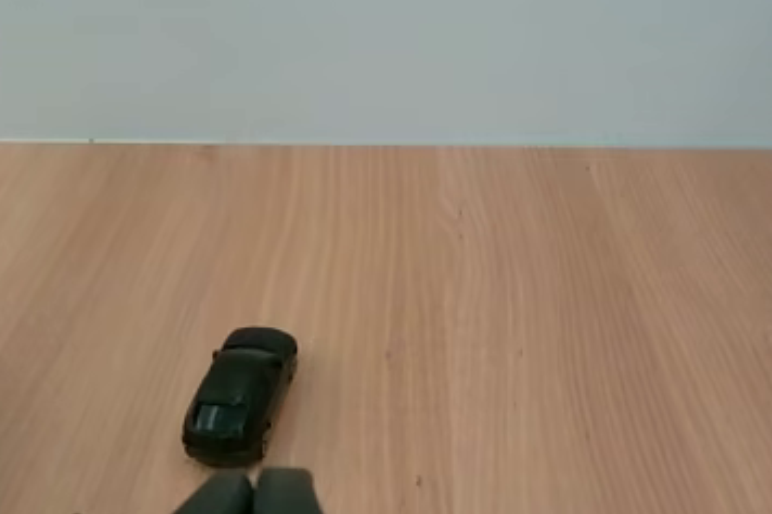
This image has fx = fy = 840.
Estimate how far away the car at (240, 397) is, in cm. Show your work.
True size ≈ 2.9 cm
Endpoints: (202, 382), (279, 412)
Size in the image = √((279 − 202)² + (412 − 382)²) = 83 px
Distance = focal length × true size / size in the image = 840 × 2.9 / 83 = 29.3 cm
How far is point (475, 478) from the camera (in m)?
0.283
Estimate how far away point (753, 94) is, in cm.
45.8
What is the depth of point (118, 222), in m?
0.421
